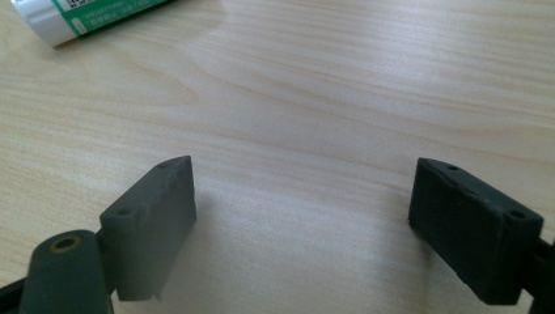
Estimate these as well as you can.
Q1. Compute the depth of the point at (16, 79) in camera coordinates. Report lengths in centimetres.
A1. Approximately 13.8 centimetres.

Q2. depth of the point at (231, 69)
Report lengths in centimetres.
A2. About 14.2 centimetres.

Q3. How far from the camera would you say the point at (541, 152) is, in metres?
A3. About 0.121 metres.

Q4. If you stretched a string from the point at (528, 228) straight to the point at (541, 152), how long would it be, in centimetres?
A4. approx 8.8 centimetres

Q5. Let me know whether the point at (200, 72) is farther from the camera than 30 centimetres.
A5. no

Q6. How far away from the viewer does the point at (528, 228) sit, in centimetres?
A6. It's about 6.0 centimetres away.

